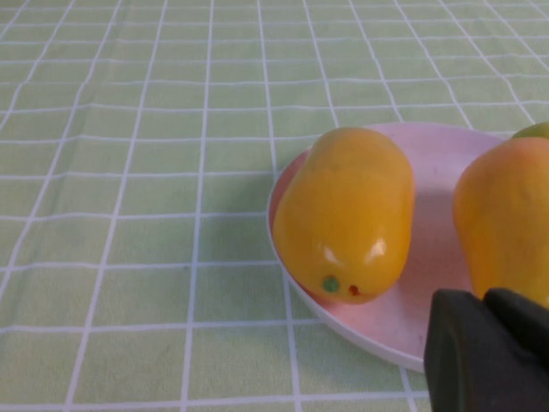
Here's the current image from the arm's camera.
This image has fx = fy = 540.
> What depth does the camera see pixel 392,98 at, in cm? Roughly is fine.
~42 cm
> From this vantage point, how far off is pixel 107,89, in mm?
~425 mm
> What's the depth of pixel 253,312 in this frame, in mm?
~261 mm
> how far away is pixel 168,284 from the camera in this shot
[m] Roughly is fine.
~0.27 m
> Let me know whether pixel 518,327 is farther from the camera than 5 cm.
yep
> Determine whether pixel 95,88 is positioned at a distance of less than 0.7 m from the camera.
yep
